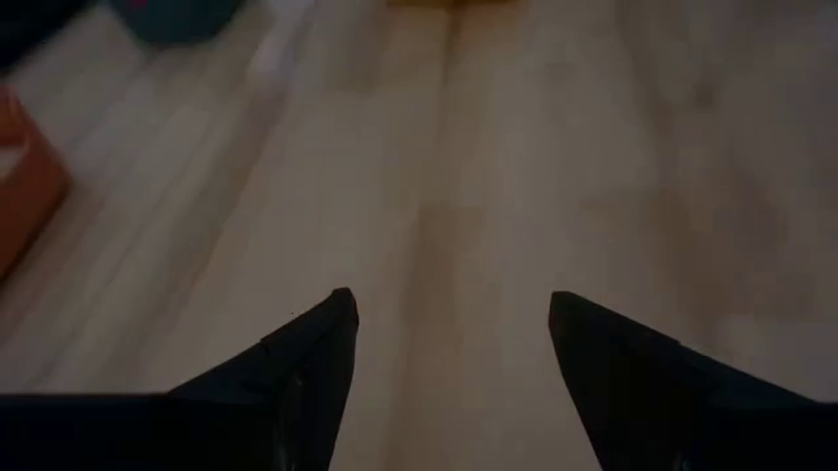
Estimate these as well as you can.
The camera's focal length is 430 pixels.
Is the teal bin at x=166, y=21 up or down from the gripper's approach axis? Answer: up
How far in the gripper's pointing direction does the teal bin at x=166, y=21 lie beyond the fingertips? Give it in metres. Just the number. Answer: 0.300
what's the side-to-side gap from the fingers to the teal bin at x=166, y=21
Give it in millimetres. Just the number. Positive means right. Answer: -228
